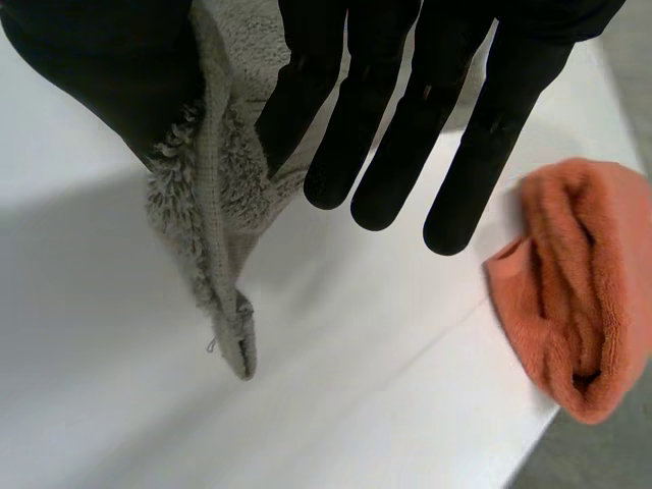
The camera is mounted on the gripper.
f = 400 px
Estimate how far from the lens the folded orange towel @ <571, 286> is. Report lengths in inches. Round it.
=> ~12 in
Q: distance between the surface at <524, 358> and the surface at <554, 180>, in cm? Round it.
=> ~14 cm
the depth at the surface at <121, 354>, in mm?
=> ~171 mm
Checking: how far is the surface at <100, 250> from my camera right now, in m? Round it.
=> ~0.17 m
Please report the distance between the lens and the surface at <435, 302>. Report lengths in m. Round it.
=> ~0.29 m
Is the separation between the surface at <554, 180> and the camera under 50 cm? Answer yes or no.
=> yes
